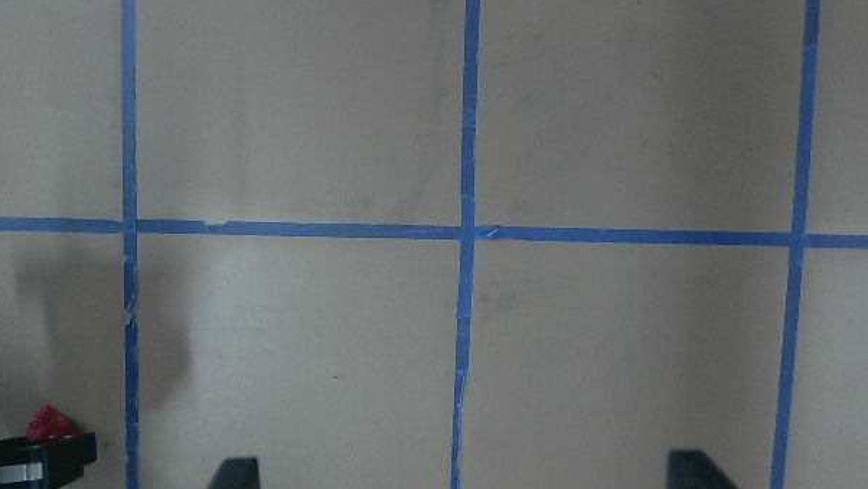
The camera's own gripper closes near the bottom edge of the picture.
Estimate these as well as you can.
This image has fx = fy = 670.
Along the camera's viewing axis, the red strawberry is 48 centimetres out.
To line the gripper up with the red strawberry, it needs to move 27 centimetres left.
